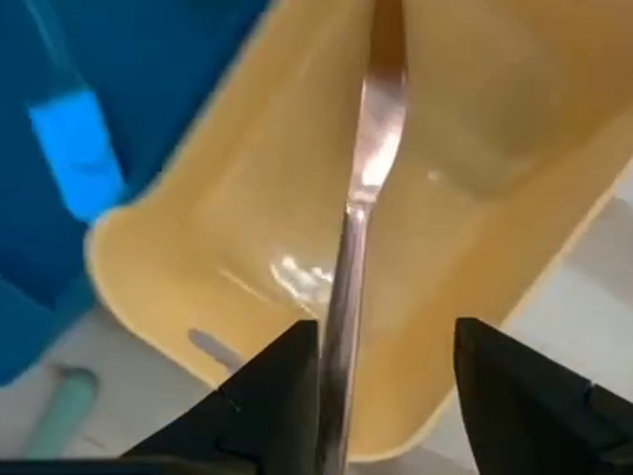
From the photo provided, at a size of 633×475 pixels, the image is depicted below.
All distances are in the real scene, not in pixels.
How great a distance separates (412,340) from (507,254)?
0.063 metres

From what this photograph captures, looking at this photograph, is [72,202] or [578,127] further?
[72,202]

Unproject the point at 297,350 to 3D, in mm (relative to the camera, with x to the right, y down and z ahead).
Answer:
(-3, 19, 90)

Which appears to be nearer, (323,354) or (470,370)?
(470,370)

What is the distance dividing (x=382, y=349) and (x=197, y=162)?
0.407 ft

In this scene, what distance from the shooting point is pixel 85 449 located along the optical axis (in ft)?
0.981

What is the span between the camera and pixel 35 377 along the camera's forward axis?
0.971ft

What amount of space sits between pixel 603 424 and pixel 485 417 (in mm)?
26

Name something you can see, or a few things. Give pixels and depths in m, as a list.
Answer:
- copper-coloured utensil (357,244): 0.216 m

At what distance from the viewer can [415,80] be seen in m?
0.257

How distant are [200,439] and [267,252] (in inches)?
8.38

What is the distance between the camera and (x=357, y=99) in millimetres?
260

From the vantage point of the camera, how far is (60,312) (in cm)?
24.2

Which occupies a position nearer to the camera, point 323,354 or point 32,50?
point 323,354

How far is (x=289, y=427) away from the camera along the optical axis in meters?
0.074

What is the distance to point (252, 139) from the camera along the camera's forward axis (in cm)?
26.3

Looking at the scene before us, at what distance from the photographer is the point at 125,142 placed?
0.896 ft

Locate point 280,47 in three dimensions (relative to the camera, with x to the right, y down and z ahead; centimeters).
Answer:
(-1.5, -8.1, 23.6)
